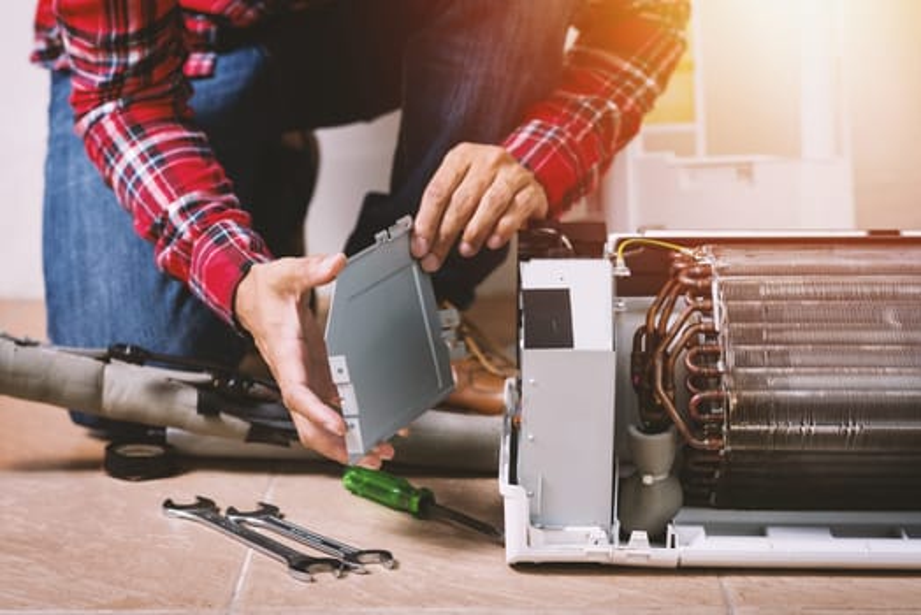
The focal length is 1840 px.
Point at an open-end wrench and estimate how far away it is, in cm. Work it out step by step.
Pixel: (253, 538)
Edges: (167, 499), (338, 575)
Size in the image = √((338 - 167)² + (575 - 499)²) = 187 px
Physical size ≈ 14.4 cm
Distance from the camera = focal length · physical size / size in the image = 1840 · 14.4 / 187 = 141.7 cm
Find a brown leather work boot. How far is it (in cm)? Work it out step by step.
Pixel: (478, 373)
Edges: (468, 318), (482, 413)
Size in the image = √((482 - 468)² + (413 - 318)²) = 96 px
Physical size ≈ 9.7 cm
Distance from the camera = focal length · physical size / size in the image = 1840 · 9.7 / 96 = 185.9 cm
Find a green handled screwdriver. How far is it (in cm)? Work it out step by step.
Pixel: (408, 498)
Edges: (345, 473), (503, 536)
Size in the image = √((503 - 345)² + (536 - 473)²) = 170 px
Physical size ≈ 14.0 cm
Distance from the camera = focal length · physical size / size in the image = 1840 · 14.0 / 170 = 151.5 cm
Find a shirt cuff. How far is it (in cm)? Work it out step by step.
Pixel: (225, 266)
Edges: (211, 308), (238, 225)
Size in the image = √((238 - 211)² + (308 - 225)²) = 87 px
Physical size ≈ 7.1 cm
Distance from the camera = focal length · physical size / size in the image = 1840 · 7.1 / 87 = 150.2 cm
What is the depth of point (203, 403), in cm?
160.0
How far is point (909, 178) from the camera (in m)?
2.332
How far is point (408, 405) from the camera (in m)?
1.442
